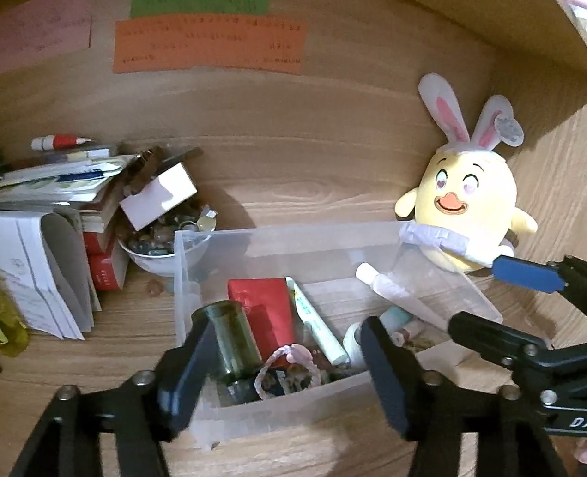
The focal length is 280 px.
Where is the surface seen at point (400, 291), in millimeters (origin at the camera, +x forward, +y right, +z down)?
(287, 116, 56)

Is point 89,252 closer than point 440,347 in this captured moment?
No

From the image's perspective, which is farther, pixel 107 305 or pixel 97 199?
pixel 107 305

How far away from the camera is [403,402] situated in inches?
2.57

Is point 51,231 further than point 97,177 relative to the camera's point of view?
No

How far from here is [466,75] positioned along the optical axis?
0.327 m

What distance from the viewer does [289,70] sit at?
0.279 metres

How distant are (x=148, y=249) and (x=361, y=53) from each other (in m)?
0.324

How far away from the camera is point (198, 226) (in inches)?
10.93

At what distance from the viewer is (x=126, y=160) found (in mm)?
208

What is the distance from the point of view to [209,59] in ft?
0.811

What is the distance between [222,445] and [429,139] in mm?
454

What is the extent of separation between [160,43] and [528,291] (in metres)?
0.569

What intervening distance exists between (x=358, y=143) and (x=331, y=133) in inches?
1.69

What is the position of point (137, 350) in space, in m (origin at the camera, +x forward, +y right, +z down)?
(0.210, -0.138, 0.098)

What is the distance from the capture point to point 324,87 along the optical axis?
302 mm

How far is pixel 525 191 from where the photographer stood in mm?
312

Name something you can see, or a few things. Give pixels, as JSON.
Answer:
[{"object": "pink bracelet", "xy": [287, 367]}]
